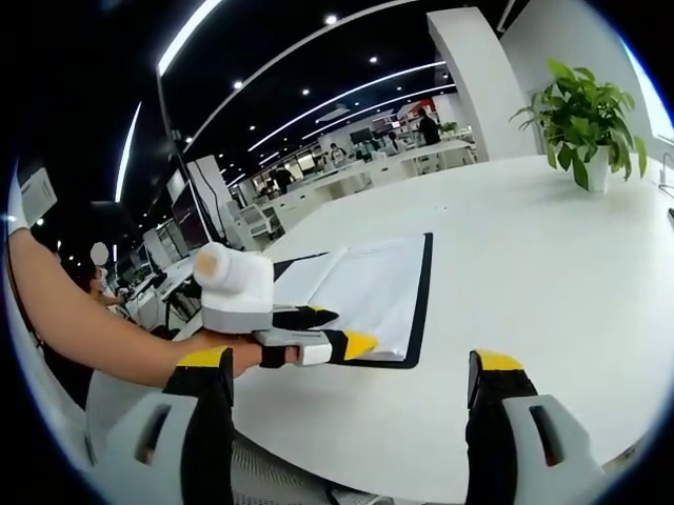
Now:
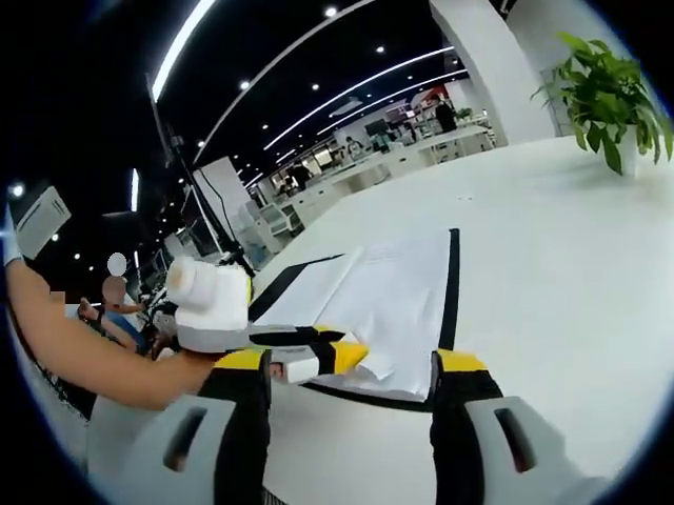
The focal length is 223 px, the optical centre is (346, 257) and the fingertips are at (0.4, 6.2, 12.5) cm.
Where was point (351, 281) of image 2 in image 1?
[337, 273]
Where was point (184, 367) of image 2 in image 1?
[204, 347]
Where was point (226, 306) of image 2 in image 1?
[256, 290]
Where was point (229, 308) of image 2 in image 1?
[258, 292]
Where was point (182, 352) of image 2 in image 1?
[204, 333]
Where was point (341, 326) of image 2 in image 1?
[333, 308]
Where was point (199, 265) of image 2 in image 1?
[231, 251]
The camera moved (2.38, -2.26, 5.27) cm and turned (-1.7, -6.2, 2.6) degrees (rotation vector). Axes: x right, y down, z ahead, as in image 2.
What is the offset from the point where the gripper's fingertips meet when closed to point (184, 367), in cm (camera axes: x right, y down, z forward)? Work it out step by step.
In image 1: (204, 347)
Lens distortion: too large to triangulate
Depth by eye ≈ 13.7 cm
Right of the camera ≈ -14.0 cm
Down from the camera ≈ 9.5 cm
From the fingertips = (right, down, depth) - fingertips = (-14.0, 9.5, 13.7) - (0.4, 6.2, 12.5) = (-14.4, 3.3, 1.2) cm
Would the fingertips close on that exact spot? no
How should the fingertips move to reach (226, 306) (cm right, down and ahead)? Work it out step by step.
In image 1: (256, 290)
Lens distortion: too large to triangulate
Depth by eye ≈ 15.2 cm
Right of the camera ≈ -9.3 cm
Down from the camera ≈ 3.8 cm
From the fingertips = (right, down, depth) - fingertips = (-9.3, 3.8, 15.2) - (0.4, 6.2, 12.5) = (-9.7, -2.4, 2.7) cm
Would the fingertips close on that exact spot? no
